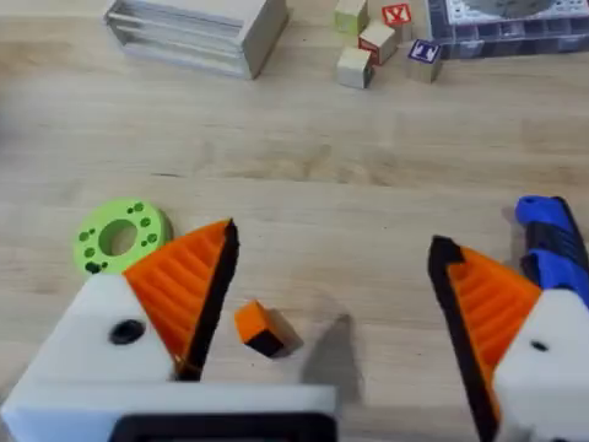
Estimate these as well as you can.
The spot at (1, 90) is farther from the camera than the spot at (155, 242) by 0.14 m.
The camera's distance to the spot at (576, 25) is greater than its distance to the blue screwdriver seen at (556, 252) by 0.09 m.
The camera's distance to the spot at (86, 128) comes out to 0.53 m.
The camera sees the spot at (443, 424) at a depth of 0.35 m.
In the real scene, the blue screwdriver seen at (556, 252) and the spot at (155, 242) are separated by 0.35 m, point to point.
